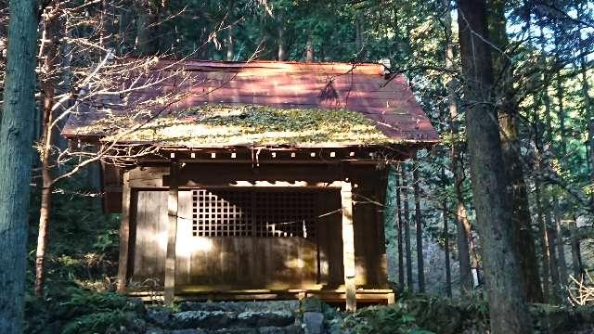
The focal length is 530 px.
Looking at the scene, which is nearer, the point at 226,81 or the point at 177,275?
the point at 177,275

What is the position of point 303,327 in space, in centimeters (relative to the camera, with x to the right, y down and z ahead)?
(10, 262, 859)

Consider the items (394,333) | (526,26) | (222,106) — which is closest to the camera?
(526,26)

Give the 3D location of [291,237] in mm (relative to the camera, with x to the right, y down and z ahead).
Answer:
(-109, 1502, 11320)

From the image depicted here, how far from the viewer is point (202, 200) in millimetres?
11375

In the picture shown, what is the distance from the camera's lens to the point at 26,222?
18.8ft

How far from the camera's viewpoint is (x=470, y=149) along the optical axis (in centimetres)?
642

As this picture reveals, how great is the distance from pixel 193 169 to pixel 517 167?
6.04 m

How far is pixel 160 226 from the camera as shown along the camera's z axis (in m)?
11.3

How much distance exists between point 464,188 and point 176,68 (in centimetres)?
1283

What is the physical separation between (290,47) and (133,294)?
52.1 ft

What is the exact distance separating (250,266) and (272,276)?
51cm

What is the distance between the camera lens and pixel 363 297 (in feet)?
34.3

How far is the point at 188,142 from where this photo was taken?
9492 mm

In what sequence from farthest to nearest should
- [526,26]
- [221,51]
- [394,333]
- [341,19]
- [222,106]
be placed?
[221,51], [341,19], [222,106], [394,333], [526,26]

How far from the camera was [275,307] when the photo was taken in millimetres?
10258

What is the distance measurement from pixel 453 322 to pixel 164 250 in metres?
5.98

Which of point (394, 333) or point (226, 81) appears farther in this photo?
point (226, 81)

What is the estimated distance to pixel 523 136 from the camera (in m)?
10.6

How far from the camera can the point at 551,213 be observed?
23391mm

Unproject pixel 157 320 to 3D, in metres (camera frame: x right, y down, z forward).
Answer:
(-2.29, 2.52, 8.67)

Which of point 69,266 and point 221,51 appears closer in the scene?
point 69,266

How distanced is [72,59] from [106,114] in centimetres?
441
